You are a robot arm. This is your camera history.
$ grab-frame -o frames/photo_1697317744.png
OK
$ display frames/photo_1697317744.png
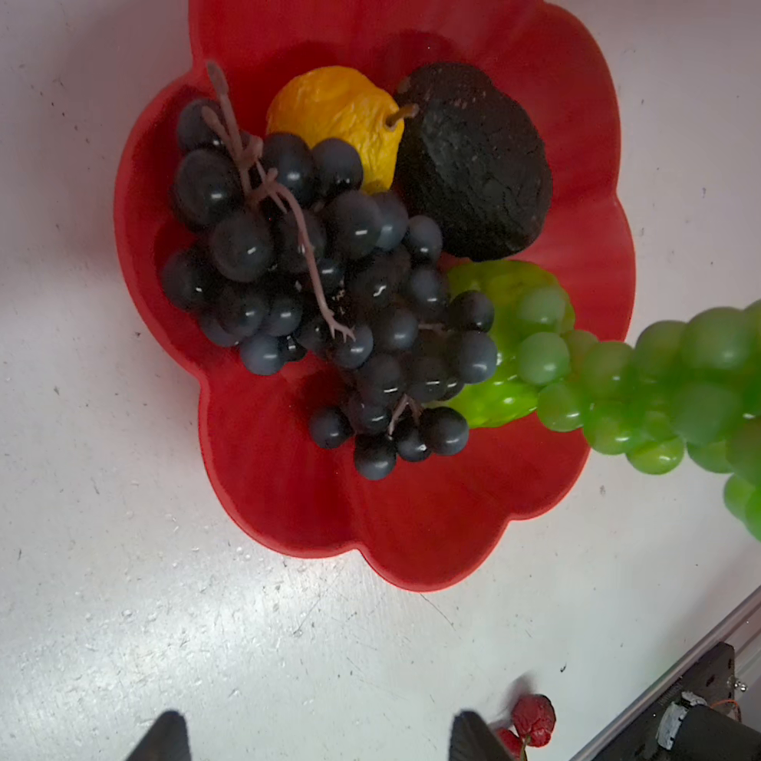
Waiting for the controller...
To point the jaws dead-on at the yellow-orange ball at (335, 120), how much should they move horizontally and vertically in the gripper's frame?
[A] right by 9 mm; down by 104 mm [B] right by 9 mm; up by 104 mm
B
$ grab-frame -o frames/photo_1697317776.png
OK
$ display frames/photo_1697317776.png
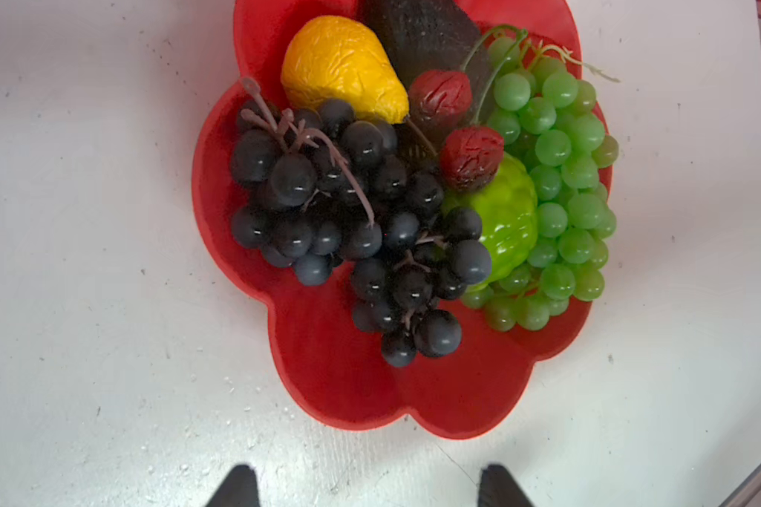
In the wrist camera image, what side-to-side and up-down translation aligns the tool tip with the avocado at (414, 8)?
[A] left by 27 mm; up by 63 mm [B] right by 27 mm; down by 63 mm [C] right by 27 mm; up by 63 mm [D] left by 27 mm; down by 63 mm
C
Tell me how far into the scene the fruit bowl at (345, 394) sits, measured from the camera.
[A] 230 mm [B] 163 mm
A
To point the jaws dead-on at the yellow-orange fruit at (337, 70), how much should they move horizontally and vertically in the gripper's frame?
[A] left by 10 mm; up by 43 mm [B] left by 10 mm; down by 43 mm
A
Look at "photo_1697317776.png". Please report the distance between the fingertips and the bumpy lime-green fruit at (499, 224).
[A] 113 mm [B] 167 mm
B
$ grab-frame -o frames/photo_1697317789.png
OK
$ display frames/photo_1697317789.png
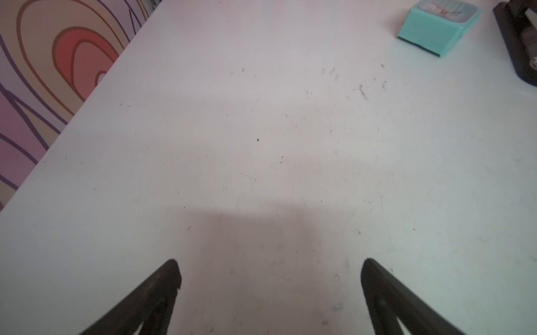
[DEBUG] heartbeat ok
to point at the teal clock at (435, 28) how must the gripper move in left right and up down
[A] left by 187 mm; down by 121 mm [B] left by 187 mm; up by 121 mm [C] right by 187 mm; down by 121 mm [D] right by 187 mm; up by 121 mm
D
